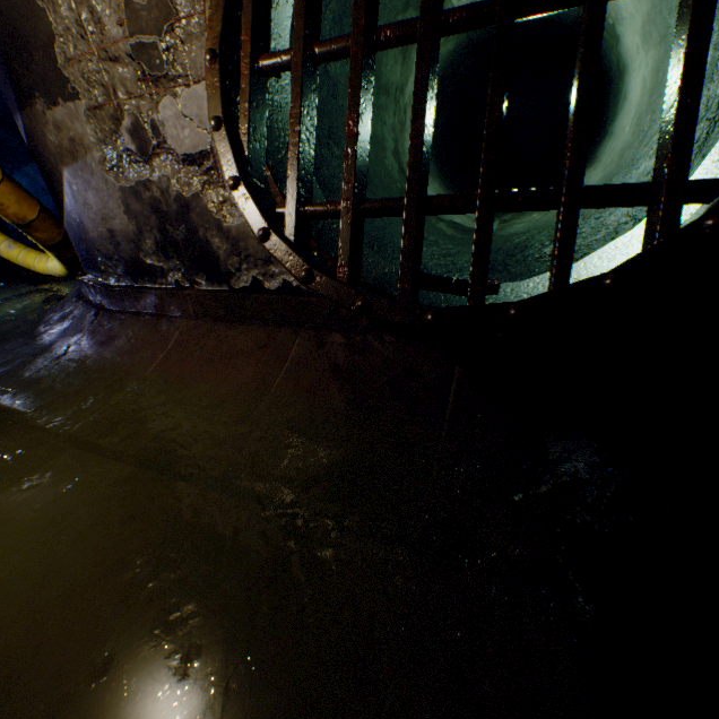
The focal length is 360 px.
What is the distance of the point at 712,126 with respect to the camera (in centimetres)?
204

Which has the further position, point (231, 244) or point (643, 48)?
point (643, 48)

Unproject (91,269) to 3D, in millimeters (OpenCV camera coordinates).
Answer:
(-3138, -1051, 4219)

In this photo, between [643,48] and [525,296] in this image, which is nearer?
[525,296]

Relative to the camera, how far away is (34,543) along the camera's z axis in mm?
1899

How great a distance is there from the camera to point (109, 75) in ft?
8.92

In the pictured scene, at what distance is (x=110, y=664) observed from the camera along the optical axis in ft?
4.54

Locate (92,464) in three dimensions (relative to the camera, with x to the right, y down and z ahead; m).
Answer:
(-1.79, 0.70, 2.42)

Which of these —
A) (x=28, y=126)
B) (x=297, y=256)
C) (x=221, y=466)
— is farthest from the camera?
(x=28, y=126)

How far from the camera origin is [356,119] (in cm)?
160

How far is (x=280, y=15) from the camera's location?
223 centimetres

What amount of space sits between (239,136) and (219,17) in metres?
0.54

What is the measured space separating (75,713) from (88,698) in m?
0.05

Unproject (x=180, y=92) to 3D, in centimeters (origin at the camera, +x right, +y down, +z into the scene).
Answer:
(-128, -191, 258)

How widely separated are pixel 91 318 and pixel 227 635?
12.2 feet

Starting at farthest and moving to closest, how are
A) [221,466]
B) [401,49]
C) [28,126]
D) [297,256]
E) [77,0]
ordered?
[401,49]
[28,126]
[77,0]
[221,466]
[297,256]

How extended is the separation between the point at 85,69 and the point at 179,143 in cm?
90

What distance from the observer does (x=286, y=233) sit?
1.78m

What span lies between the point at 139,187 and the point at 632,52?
5330mm

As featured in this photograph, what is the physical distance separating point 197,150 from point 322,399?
6.98 ft

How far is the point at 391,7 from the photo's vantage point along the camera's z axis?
10.8ft

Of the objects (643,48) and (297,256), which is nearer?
(297,256)

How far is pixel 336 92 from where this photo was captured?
310cm
